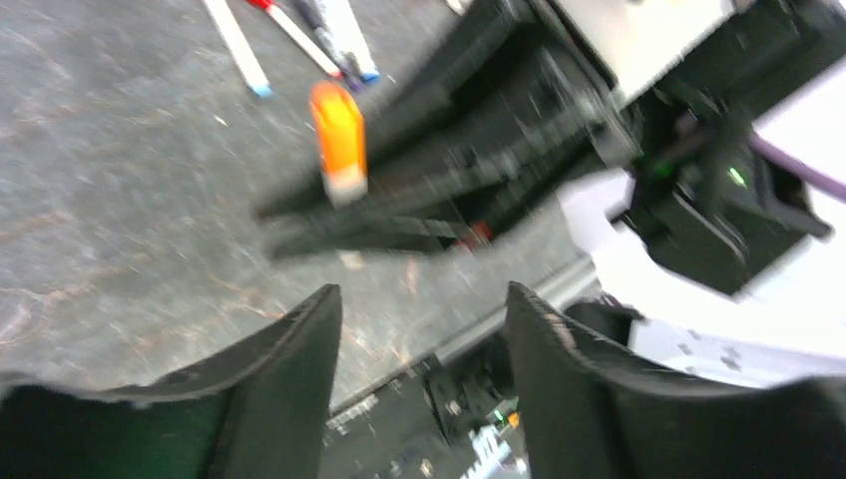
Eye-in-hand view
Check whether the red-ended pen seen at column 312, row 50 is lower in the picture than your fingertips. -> Nope.
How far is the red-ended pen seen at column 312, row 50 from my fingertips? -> 29.5 cm.
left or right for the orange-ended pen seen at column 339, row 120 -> Left.
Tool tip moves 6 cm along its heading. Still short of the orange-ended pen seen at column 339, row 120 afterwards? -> Nope.
